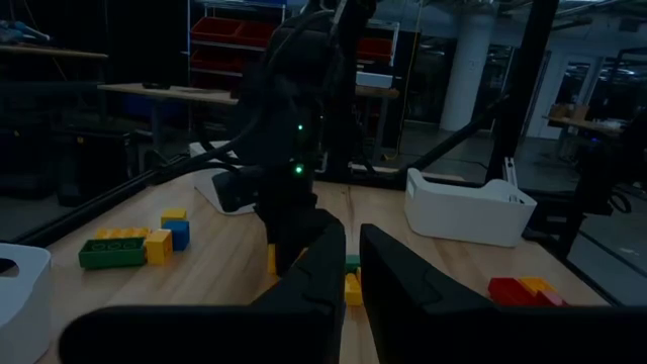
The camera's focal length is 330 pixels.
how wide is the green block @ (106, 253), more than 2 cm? Yes
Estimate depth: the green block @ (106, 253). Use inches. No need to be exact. 15 in
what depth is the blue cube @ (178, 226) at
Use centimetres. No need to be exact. 43 cm
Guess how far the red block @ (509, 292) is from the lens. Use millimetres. 381 mm
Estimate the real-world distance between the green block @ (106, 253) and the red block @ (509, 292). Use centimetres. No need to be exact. 47 cm
